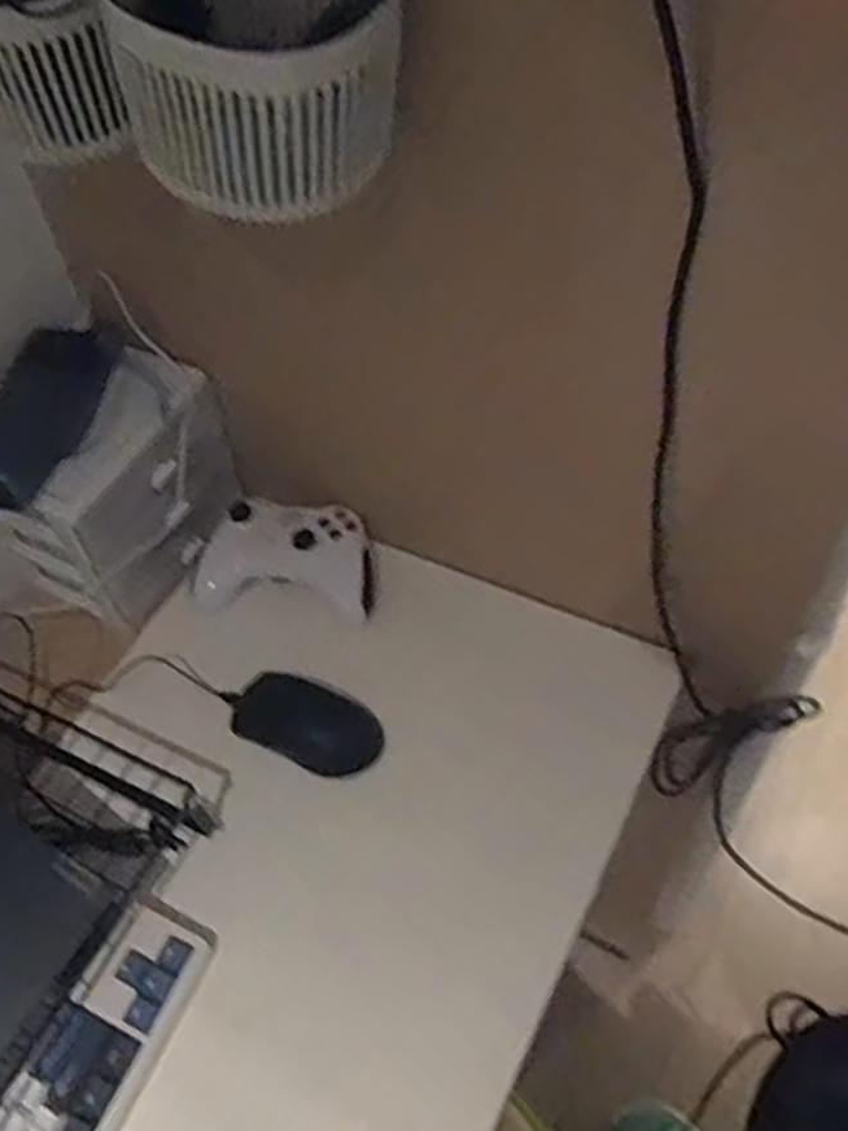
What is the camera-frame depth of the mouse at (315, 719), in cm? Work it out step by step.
Edge pixels: (240, 690), (378, 759)
Physical size parallel to the image plane ≈ 11.6 cm
Apparent size = √((378 - 240)² + (759 - 690)²) = 154 px
Focal length ≈ 930 px
Depth = focal length · physical size / apparent size = 930 · 11.6 / 154 = 70.1 cm
